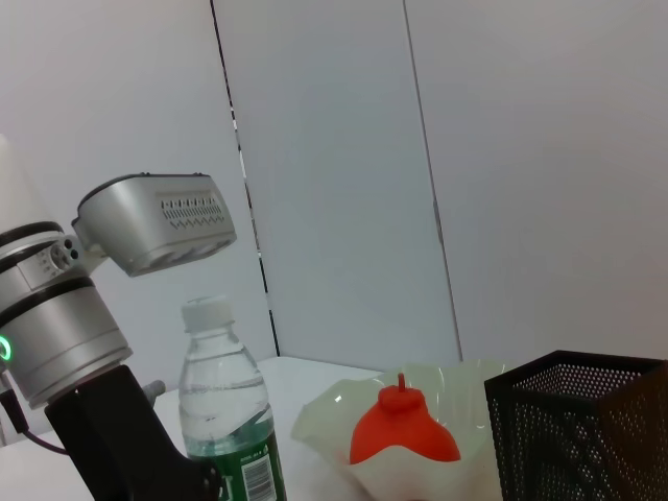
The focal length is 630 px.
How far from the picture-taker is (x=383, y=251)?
2.590 ft

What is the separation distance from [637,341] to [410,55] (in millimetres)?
370

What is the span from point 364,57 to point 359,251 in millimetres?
241

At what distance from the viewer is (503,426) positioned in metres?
0.355

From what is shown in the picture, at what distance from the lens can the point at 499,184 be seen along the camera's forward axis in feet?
2.072

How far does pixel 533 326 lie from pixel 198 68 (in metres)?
0.640

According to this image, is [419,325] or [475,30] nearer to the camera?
[475,30]

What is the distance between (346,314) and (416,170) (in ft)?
0.835

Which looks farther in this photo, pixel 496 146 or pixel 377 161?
pixel 377 161

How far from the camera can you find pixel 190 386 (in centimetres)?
41.2

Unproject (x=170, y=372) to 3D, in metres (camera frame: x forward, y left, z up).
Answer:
(0.942, 0.253, -0.178)

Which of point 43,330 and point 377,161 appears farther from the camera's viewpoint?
point 377,161

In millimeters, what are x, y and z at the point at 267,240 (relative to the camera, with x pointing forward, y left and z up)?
(1002, 116, 18)

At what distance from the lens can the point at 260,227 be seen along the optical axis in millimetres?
1011

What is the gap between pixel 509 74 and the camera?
59.9 centimetres

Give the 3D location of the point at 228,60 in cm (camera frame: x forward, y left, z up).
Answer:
(98.7, 17.5, 29.9)

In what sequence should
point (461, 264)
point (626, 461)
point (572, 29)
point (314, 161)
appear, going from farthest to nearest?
point (314, 161)
point (461, 264)
point (572, 29)
point (626, 461)

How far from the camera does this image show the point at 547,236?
23.65 inches

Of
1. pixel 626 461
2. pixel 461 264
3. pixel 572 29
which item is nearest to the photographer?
pixel 626 461

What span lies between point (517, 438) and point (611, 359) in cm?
7.9

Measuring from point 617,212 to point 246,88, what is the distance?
60.2 cm

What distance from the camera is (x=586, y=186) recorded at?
560 millimetres

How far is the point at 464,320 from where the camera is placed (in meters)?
0.704
